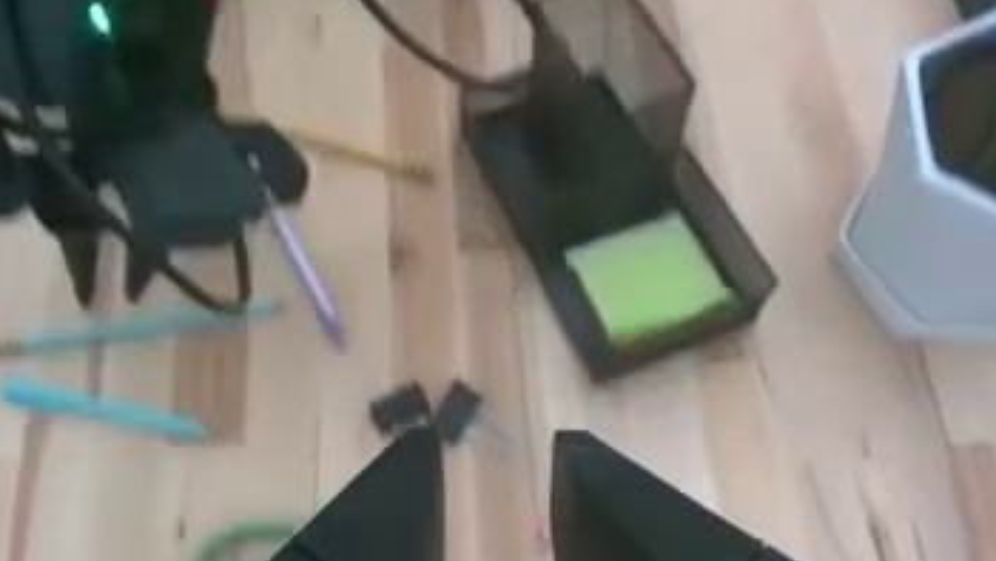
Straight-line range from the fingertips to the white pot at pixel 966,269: 43.7 cm.
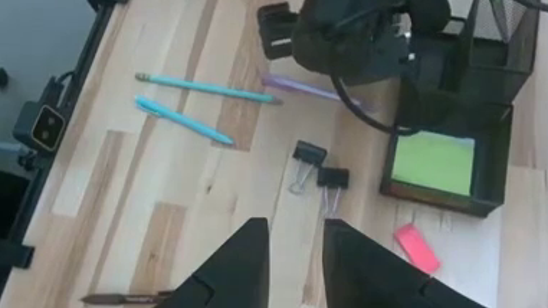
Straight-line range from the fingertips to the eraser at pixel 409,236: 38.2 cm.
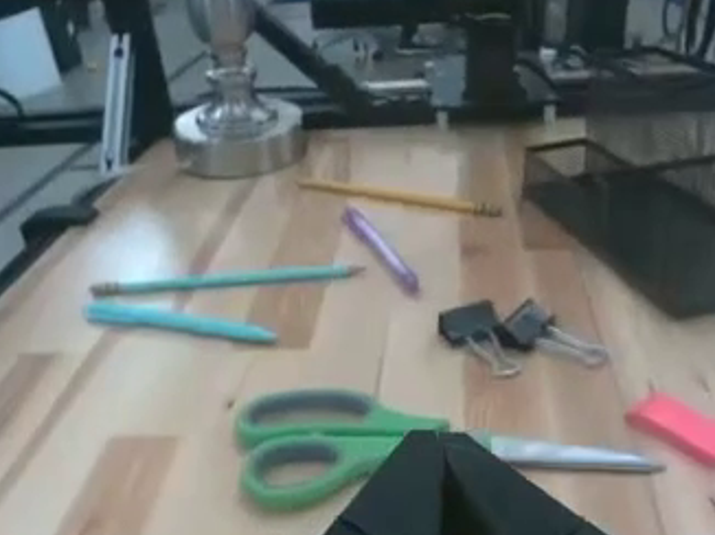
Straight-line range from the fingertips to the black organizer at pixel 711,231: 35.6 cm.
